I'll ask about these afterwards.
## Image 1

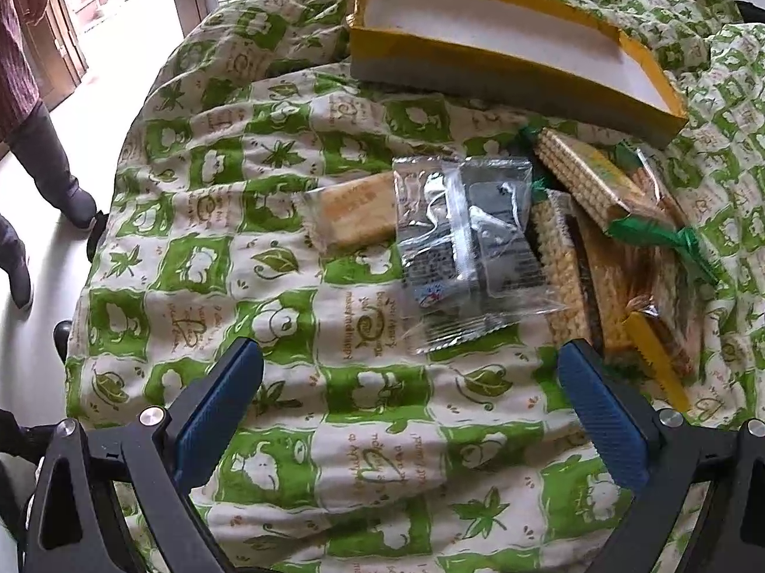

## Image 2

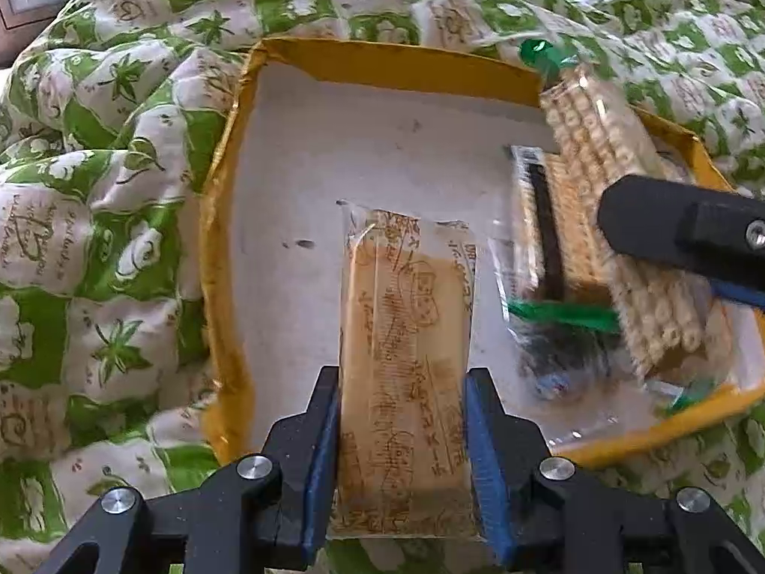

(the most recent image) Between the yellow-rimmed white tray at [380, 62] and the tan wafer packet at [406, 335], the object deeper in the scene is the yellow-rimmed white tray.
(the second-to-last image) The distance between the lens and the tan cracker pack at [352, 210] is 18.5 centimetres.
